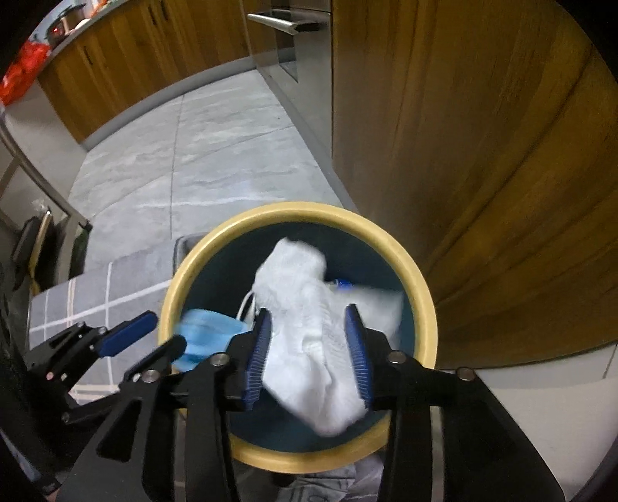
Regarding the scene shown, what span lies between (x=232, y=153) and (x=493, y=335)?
773mm

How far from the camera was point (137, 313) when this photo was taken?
233 mm

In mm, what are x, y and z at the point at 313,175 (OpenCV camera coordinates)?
(9, -215, 612)

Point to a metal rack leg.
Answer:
(39, 174)

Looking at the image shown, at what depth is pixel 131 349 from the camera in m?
0.214

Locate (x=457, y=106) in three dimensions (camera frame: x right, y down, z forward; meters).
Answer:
(0.112, -0.114, 0.128)

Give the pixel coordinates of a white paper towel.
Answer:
(309, 309)

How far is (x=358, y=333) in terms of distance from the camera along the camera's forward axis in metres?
0.097

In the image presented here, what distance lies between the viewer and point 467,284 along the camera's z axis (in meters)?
0.195

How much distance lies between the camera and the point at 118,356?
20.9cm

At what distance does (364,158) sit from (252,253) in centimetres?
21.1

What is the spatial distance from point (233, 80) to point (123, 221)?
933mm

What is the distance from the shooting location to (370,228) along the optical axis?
0.734 feet

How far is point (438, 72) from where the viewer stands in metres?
0.125

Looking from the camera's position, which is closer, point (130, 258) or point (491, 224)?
point (491, 224)

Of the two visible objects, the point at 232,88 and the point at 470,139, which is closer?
the point at 470,139

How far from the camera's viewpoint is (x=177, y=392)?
2.53 inches

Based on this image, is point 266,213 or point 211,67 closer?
point 266,213

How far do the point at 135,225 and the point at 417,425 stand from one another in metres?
0.801
